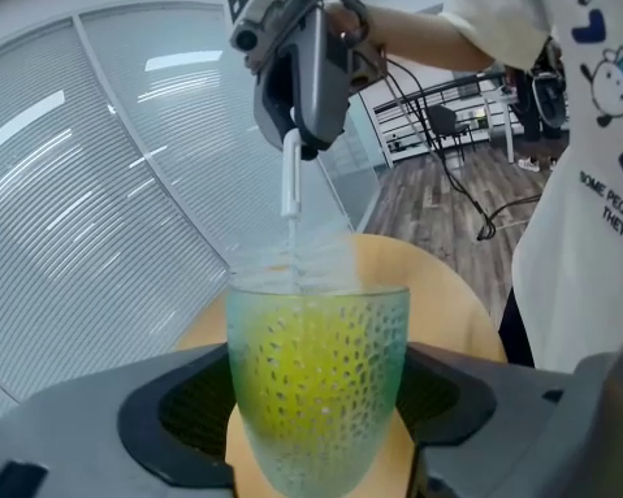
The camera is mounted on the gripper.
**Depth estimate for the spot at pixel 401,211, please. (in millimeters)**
Close to 2014 mm.

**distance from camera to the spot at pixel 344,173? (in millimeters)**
The depth is 1865 mm.

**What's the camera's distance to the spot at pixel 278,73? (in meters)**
Looks like 0.117 m.

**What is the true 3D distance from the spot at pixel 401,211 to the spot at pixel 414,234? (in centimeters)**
They're about 47.6 cm apart.

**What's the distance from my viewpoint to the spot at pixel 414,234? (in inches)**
I'd say 64.4 in.

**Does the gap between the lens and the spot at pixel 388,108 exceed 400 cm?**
No

